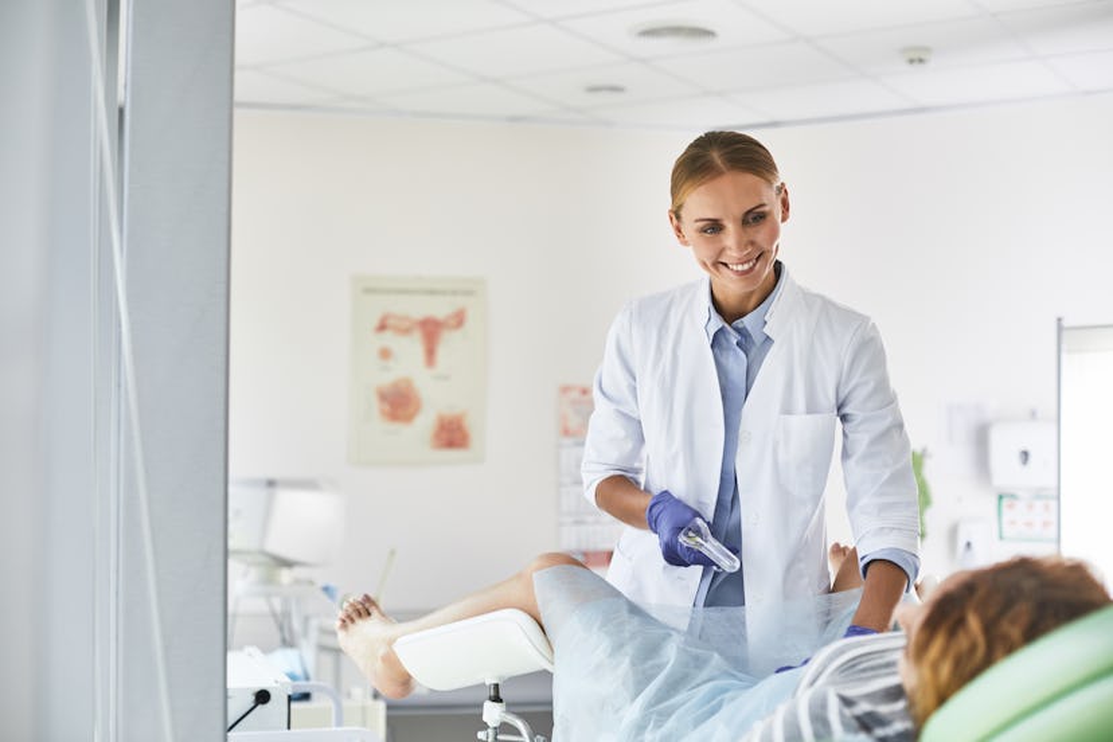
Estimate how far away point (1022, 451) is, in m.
4.53
